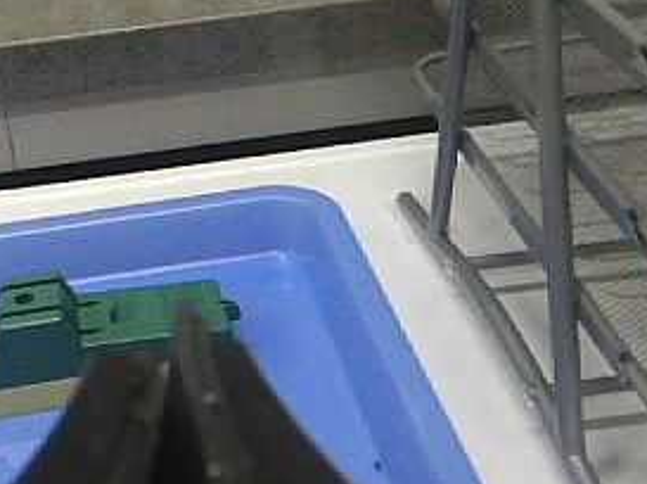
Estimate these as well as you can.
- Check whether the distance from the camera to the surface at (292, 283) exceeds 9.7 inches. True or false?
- True
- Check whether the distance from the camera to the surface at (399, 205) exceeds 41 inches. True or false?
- False
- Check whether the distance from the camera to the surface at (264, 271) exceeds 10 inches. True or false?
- True
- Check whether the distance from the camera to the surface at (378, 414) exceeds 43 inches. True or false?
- False
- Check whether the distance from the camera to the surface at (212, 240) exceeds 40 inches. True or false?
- False
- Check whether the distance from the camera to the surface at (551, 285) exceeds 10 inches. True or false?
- True
